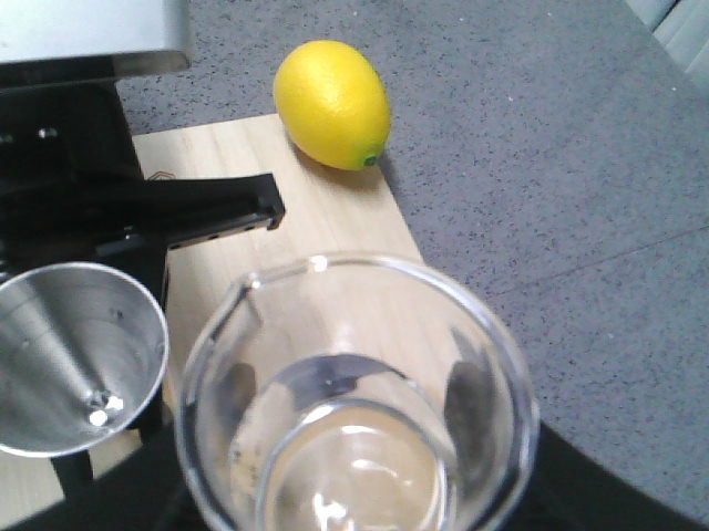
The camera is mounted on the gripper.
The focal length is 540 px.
If the robot picked up the lemon, would it need to carry it left or right to reach the jigger?
=> Left.
Assess: is the lemon too wide for a finger spread of 4 cm? Return a boolean.
=> True
Direction in the image for moving the jigger to the lemon? Answer up or down.
=> Up.
Along the camera's depth axis, is the jigger closer or farther than the lemon?
=> Closer.
